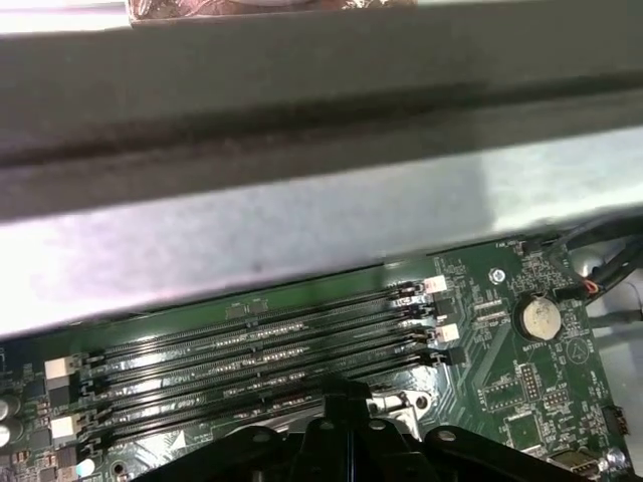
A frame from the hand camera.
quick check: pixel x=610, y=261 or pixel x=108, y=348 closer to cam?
pixel x=108, y=348
